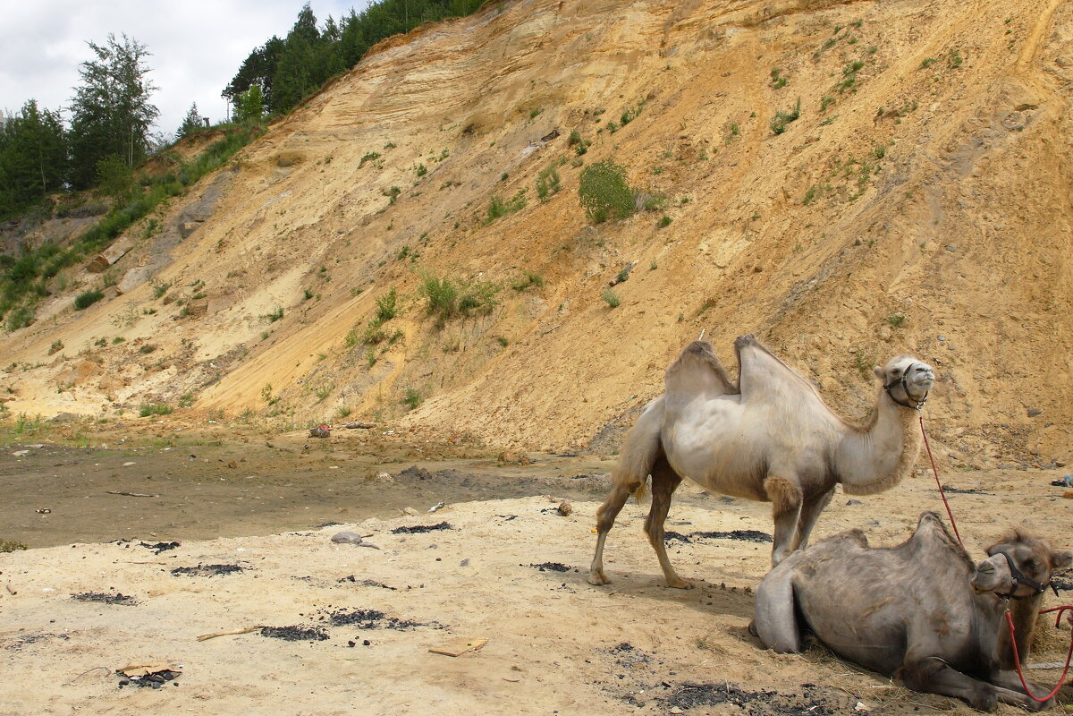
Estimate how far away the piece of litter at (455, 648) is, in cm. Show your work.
Edge pixels: (429, 651), (488, 639)
Actual size ≈ 34.9 cm
Size in pixels = √((488 - 429)² + (651 - 639)²) = 60 px
Focal length ≈ 860 px
Depth = focal length × actual size / size in pixels = 860 × 34.9 / 60 = 500.2 cm
